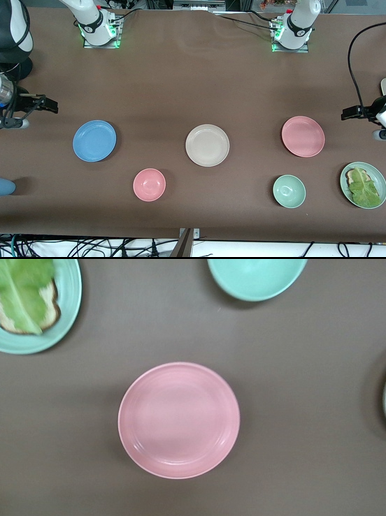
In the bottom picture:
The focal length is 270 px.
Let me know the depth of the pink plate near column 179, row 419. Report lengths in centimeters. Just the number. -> 45.6
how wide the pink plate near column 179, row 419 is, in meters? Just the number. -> 0.199
